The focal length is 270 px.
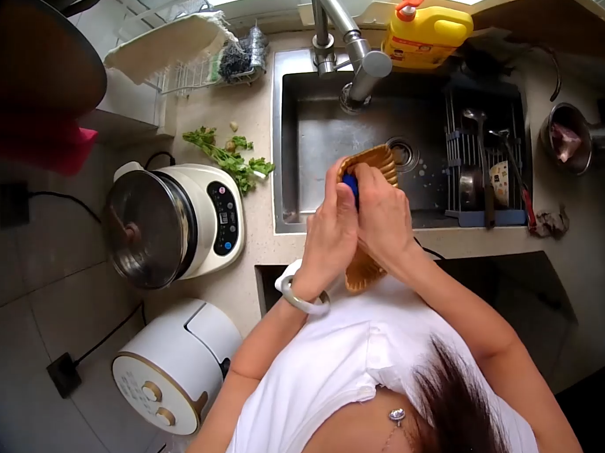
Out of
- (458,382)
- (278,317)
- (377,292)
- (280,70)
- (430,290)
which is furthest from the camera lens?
(280,70)

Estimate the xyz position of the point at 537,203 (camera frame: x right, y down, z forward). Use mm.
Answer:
(626, -65, 524)

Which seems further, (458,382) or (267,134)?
(267,134)

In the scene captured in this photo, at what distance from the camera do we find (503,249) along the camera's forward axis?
0.569m

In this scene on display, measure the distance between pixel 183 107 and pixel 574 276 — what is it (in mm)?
1293

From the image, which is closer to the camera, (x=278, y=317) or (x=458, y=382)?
(x=458, y=382)

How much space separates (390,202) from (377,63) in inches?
6.13

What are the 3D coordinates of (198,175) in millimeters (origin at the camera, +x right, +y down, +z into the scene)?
(-235, -113, 568)

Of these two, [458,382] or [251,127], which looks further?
[251,127]

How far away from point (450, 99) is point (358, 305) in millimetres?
559

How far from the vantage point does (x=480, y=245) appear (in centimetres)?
57.1

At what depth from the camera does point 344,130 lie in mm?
771

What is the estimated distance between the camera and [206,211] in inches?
22.20

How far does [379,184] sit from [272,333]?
234mm

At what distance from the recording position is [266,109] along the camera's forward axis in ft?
1.926

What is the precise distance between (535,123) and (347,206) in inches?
25.95

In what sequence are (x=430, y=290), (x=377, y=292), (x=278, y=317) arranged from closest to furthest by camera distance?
(x=430, y=290) < (x=278, y=317) < (x=377, y=292)

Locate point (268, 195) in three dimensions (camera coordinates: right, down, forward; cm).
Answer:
(-7.8, -7.0, 61.3)

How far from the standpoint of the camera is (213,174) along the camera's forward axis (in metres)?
0.571

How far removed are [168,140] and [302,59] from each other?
0.378m

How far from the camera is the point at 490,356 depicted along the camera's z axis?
0.849ft

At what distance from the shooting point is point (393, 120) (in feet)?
2.904

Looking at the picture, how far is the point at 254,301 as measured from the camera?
65.0cm
